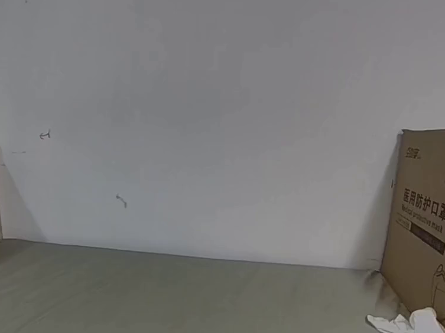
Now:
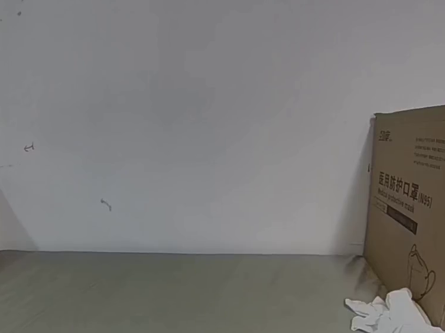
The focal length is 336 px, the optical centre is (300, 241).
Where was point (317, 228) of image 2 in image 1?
[335, 242]
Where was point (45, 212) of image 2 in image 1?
[56, 203]
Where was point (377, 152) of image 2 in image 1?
[403, 168]
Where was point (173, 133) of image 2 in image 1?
[197, 133]
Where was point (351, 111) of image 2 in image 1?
[379, 125]
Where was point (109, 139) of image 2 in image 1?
[130, 133]
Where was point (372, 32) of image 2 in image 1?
[405, 48]
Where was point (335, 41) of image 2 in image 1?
[368, 53]
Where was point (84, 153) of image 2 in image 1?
[103, 146]
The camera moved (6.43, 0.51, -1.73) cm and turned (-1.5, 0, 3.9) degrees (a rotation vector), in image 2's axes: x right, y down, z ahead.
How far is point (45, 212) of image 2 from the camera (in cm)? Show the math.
In image 1: (56, 203)
Lens distortion: too large to triangulate
Estimated depth ≈ 103.8 cm
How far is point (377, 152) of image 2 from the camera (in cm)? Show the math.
In image 1: (403, 168)
Lens distortion: too large to triangulate
Estimated depth ≈ 103.8 cm
